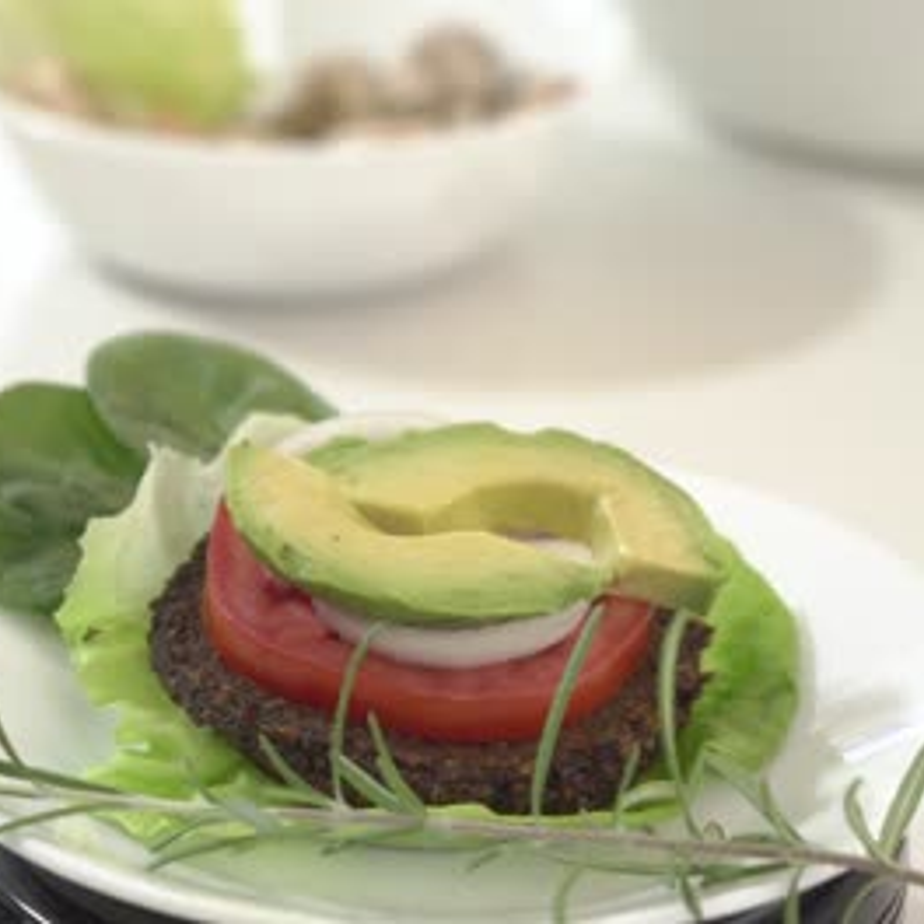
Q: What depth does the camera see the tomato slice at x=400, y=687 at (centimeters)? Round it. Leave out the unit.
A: 70
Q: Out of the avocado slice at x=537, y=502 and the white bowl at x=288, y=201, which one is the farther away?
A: white bowl
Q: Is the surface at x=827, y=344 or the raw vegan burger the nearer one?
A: raw vegan burger
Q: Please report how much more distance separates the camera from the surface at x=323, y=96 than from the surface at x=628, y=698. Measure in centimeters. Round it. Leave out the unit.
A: 50
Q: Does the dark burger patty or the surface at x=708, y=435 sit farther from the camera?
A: surface at x=708, y=435
